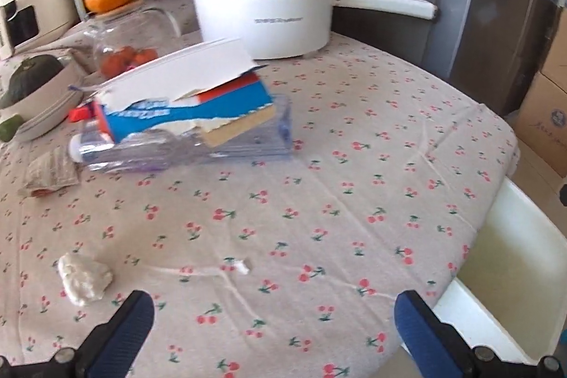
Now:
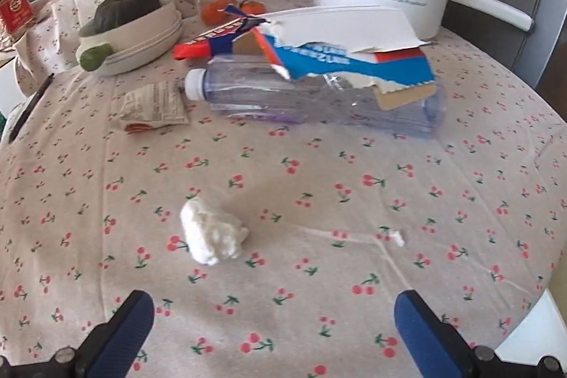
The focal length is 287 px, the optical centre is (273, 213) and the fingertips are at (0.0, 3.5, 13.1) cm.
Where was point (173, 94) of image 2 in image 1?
[66, 157]
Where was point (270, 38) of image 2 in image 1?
[103, 107]
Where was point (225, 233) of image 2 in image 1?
[83, 281]
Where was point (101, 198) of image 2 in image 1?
[18, 257]
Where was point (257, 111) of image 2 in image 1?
[123, 165]
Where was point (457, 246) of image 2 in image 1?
[312, 266]
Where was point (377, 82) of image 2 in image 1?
[199, 123]
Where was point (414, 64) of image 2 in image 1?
[243, 93]
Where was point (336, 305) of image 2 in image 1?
[183, 334]
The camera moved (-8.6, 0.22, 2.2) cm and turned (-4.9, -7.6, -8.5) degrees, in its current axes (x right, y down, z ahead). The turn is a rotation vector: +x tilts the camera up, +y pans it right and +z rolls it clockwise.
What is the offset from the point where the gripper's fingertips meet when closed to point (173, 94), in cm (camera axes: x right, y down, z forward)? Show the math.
Same point in image 1: (66, 157)
Lens distortion: too large to triangulate
Estimated depth: about 25.8 cm
Right of the camera: about -10.0 cm
Down from the camera: about -12.0 cm
From the fingertips = (right, down, depth) - fingertips = (-10.0, -12.0, 25.8) - (0.0, 3.5, 13.1) = (-10.0, -15.5, 12.7) cm
Would the fingertips close on that exact spot? no
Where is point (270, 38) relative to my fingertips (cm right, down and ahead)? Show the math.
Same point in image 1: (103, 107)
Lens distortion: too large to triangulate
Estimated depth: about 15.9 cm
Right of the camera: about -0.2 cm
Down from the camera: about -11.2 cm
From the fingertips = (right, down, depth) - fingertips = (-0.2, -11.2, 15.9) - (0.0, 3.5, 13.1) = (-0.2, -14.7, 2.8) cm
Would the fingertips close on that exact spot? no
